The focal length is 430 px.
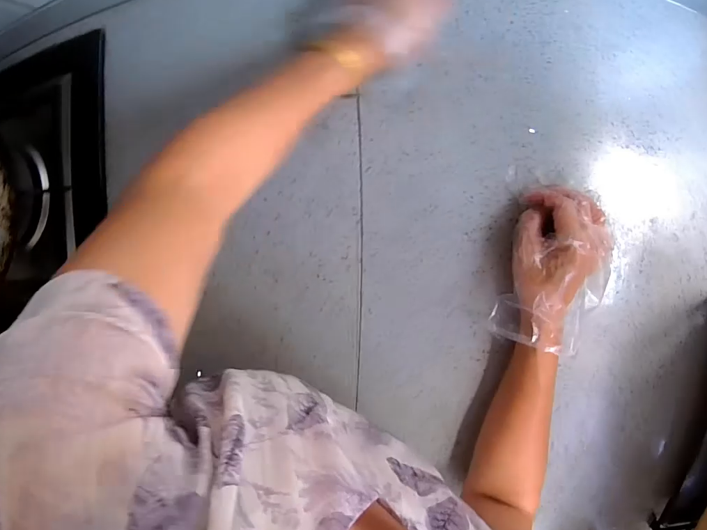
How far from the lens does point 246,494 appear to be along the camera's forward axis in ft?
0.529

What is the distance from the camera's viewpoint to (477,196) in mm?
380

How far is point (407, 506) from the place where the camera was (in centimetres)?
21.8

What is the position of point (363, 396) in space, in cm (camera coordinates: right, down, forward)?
(1.3, 13.1, 42.0)

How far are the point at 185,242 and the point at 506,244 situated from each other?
0.276 metres

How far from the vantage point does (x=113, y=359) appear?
13.9 cm

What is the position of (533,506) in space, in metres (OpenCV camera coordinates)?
(0.195, 0.226, 0.356)

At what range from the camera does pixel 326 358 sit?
41.8 cm

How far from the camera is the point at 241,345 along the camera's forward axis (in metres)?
0.427

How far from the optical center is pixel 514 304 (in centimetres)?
35.9

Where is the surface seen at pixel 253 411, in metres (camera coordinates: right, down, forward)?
(-0.055, 0.082, 0.228)

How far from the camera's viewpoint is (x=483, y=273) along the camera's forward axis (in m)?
0.389

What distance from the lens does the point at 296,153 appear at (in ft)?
1.288
